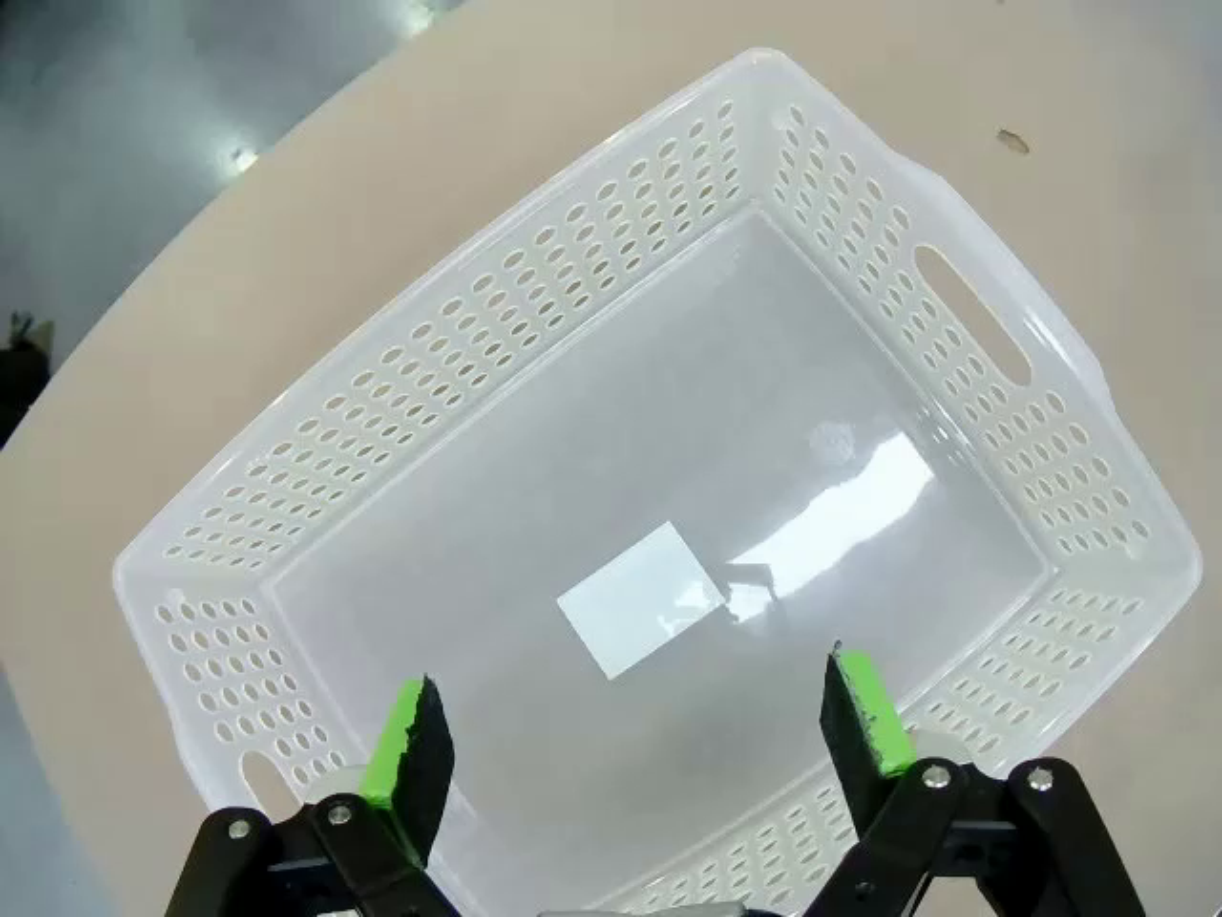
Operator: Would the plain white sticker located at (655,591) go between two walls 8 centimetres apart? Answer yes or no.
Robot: yes
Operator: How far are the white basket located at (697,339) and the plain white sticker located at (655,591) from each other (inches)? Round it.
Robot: around 4 inches
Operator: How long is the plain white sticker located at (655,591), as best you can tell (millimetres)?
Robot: around 50 millimetres
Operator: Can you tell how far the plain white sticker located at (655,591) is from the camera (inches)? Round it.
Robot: around 10 inches
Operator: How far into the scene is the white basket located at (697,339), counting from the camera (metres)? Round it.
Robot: around 0.25 metres
